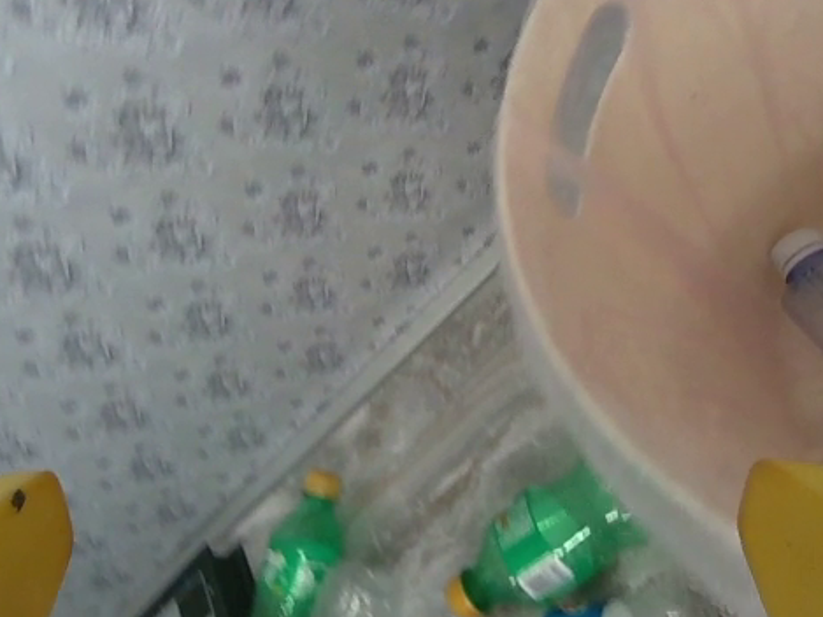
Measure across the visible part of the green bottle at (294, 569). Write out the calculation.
Real size ≈ 4.9 cm
Endpoints: (265, 560), (323, 579)
Size in the image = sqrt((323 - 265)^2 + (579 - 560)^2) = 61 px
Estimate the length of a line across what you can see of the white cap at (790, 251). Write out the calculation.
Real size ≈ 3.0 cm
Endpoints: (775, 262), (820, 233)
Size in the image = sqrt((820 - 775)^2 + (262 - 233)^2) = 54 px
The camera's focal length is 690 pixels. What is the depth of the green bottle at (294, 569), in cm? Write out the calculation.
Distance = focal length * real size / size in the image = 690 * 4.9 / 61 = 55.4 cm
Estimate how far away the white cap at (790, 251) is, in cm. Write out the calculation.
Distance = focal length * real size / size in the image = 690 * 3.0 / 54 = 38.3 cm
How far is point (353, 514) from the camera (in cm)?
58.4
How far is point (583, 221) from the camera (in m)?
0.256
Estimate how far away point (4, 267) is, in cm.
42.6
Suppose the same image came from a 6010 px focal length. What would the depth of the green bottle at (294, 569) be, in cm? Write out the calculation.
Distance = focal length * real size / size in the image = 6010 * 4.9 / 61 = 482.8 cm
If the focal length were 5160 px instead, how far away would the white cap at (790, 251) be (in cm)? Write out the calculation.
Distance = focal length * real size / size in the image = 5160 * 3.0 / 54 = 286.7 cm
